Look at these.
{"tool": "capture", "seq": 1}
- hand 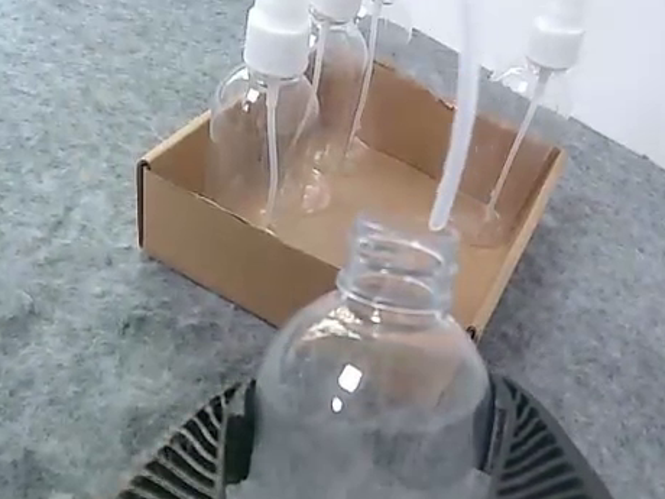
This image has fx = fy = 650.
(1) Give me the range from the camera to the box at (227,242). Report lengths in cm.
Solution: The distance between the lens and the box at (227,242) is 26.0 centimetres.
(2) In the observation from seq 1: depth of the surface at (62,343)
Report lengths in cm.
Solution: The range from the camera to the surface at (62,343) is 26.5 centimetres.
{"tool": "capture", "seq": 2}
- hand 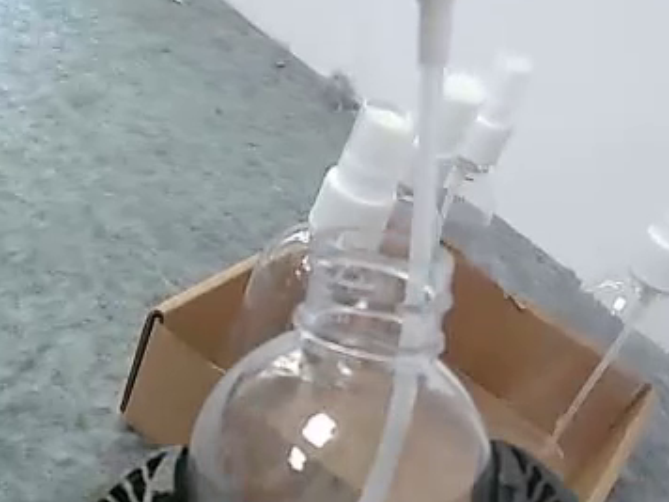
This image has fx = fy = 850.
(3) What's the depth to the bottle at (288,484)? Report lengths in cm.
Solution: The distance from the camera to the bottle at (288,484) is 11.6 centimetres.
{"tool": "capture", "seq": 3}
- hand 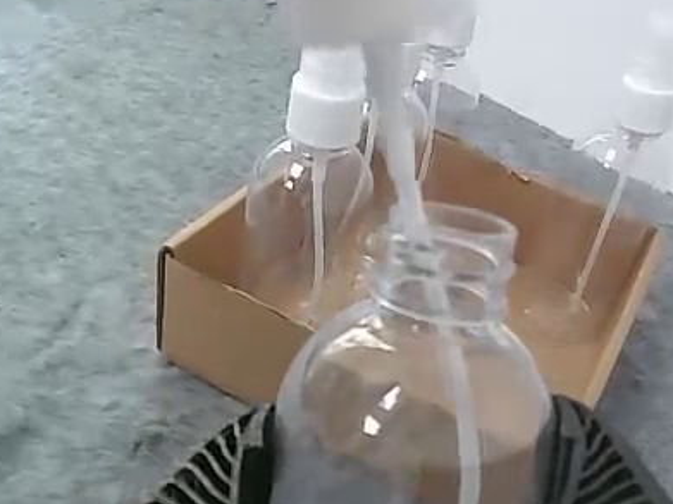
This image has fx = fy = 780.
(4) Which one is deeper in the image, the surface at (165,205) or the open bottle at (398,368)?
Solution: In terms of distance to the camera, between the open bottle at (398,368) and the surface at (165,205) the larger belongs to the surface at (165,205).
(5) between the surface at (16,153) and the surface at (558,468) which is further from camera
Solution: Of the surface at (16,153) and the surface at (558,468), the more remote from the camera is the surface at (16,153).
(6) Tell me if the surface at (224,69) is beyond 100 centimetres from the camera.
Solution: No.
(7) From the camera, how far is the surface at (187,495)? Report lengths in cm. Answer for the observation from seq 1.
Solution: Along the camera's viewing axis, the surface at (187,495) is 9.4 centimetres out.
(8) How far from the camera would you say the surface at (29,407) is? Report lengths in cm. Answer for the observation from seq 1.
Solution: The photo places the surface at (29,407) at a depth of 24.4 centimetres.
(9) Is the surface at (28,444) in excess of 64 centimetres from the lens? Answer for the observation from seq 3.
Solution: No.
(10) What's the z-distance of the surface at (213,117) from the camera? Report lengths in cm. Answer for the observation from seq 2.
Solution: From where the picture was taken, the surface at (213,117) is about 51.0 centimetres away.
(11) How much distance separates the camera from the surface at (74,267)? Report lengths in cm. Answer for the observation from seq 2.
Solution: The camera depth at the surface at (74,267) is 36.5 centimetres.
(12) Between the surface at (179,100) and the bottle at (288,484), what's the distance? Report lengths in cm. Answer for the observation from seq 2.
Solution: The actual distance between the surface at (179,100) and the bottle at (288,484) is close to 42.3 centimetres.
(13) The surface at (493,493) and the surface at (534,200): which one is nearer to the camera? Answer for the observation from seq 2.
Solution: Weighing the surface at (493,493) against the surface at (534,200) for camera distance, the nearer is the surface at (493,493).
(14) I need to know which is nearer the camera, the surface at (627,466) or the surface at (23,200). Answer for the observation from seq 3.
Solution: Between the surface at (23,200) and the surface at (627,466), the nearer to the camera turns out to be the surface at (627,466).
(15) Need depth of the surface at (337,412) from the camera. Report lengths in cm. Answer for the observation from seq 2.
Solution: The distance from the camera to the surface at (337,412) is 11.8 centimetres.
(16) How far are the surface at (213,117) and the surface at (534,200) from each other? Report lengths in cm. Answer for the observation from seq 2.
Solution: The real-world distance between the surface at (213,117) and the surface at (534,200) is approximately 20.9 centimetres.
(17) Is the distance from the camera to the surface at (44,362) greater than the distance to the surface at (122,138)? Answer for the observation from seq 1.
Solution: No.
